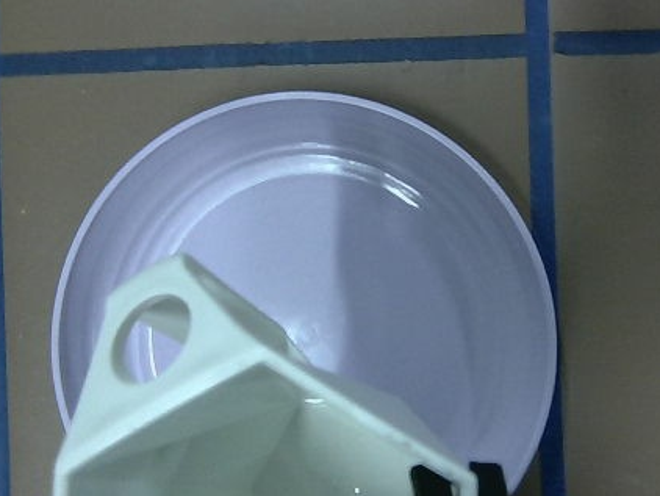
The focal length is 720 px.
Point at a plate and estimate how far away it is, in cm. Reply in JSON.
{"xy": [333, 207], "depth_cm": 30.1}
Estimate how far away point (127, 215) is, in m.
0.291
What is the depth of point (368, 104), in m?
0.278
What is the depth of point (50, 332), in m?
0.312
